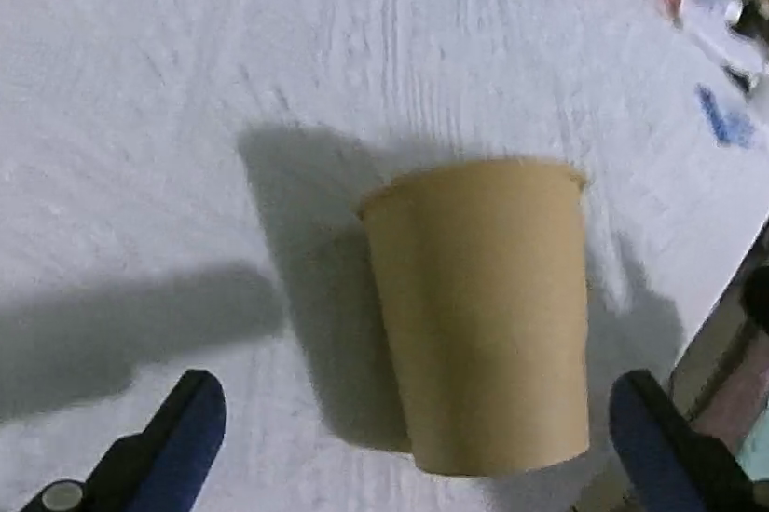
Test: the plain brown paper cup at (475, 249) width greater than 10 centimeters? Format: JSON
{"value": false}
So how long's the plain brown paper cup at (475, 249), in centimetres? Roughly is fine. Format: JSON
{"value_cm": 8}
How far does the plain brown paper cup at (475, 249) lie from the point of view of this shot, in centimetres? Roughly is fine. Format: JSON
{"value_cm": 15}
